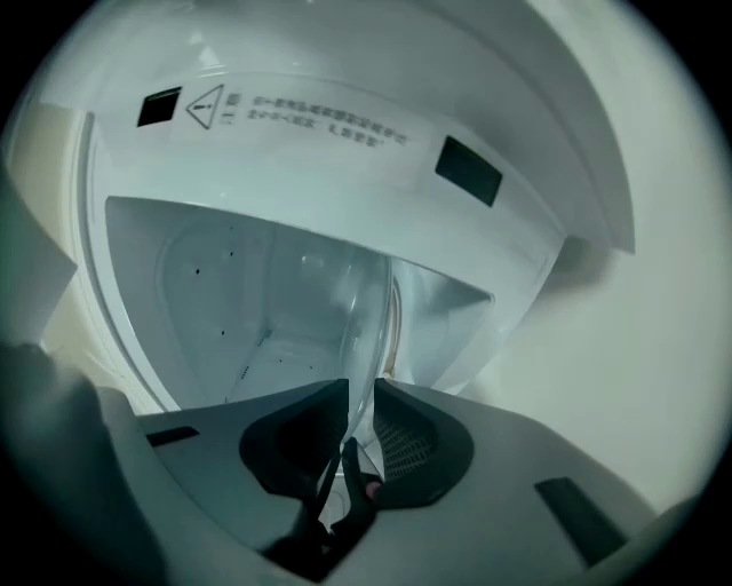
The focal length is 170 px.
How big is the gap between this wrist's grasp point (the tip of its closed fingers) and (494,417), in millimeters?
81

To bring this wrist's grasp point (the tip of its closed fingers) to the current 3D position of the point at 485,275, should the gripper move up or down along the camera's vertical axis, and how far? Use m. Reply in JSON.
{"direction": "up", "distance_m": 0.059}

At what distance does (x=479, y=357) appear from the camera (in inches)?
3.10

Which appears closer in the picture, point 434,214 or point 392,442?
point 434,214

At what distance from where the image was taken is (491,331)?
2.74 inches

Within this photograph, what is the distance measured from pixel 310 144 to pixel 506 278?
79mm

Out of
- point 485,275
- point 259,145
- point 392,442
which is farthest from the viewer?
point 392,442

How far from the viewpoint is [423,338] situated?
0.107m

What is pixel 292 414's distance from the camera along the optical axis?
5.8 cm

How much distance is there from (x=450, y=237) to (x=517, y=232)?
0.028 metres

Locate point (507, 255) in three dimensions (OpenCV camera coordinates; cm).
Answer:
(5.2, -1.4, 5.2)

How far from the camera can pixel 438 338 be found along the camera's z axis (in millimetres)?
94

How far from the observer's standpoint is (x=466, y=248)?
0.050 meters

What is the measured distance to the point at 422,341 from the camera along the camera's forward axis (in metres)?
0.108

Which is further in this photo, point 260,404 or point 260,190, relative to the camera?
point 260,404

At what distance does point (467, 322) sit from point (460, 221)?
50 mm

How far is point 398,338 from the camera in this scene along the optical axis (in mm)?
142

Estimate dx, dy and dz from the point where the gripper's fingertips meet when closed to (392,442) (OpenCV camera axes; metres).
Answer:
(0.023, 0.031, -0.028)

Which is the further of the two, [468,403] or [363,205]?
[468,403]

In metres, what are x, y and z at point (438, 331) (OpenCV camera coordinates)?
(0.043, 0.022, 0.094)

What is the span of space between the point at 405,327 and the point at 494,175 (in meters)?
0.111

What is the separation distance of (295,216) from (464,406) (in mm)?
99

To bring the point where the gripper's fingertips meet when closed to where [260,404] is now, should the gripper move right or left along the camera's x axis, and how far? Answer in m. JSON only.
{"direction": "left", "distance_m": 0.038}

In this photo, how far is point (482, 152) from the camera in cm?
3.5

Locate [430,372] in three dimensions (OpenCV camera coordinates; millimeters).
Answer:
(41, 50, 99)

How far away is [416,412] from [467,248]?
2.68 inches

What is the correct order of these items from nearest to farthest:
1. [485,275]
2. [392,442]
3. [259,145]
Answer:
1. [259,145]
2. [485,275]
3. [392,442]
